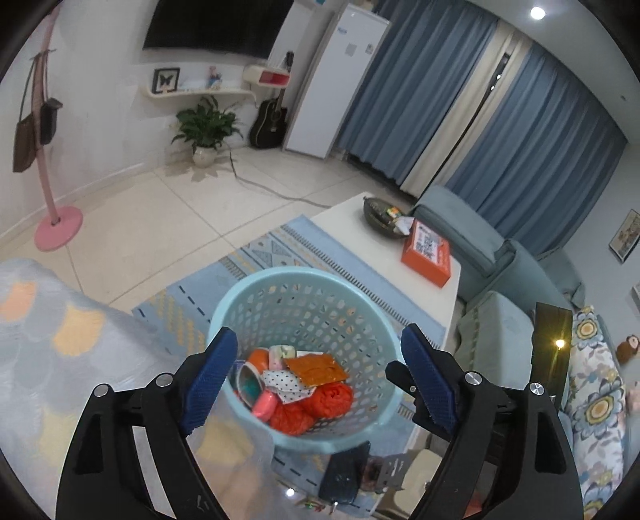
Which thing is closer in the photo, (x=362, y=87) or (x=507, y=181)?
(x=507, y=181)

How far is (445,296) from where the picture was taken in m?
0.938

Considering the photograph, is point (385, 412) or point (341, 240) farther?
point (341, 240)

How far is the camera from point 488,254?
56.59 inches

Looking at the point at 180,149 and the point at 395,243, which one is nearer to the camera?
the point at 395,243

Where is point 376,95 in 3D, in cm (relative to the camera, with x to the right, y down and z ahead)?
(59.1, -178.6, 209.9)

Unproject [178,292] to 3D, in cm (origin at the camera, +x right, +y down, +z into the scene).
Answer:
(-34.8, 6.7, 52.9)

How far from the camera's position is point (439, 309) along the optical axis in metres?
0.866

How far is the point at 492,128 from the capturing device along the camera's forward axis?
1.686m

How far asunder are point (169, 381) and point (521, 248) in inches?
71.36

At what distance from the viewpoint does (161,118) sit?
1.183 meters

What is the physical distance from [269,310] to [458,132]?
2462mm

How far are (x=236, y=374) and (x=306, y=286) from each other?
0.189 m

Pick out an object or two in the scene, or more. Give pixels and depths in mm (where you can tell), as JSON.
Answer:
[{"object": "scallop-patterned cloth", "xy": [44, 340]}, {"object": "pale blue perforated basket", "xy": [304, 288], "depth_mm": 397}, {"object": "white polka-dotted wrapper", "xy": [286, 382], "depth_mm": 359}]

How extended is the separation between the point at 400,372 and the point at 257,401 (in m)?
0.269

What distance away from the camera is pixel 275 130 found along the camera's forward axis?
2135mm

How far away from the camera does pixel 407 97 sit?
195.8 cm

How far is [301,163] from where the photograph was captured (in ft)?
7.404
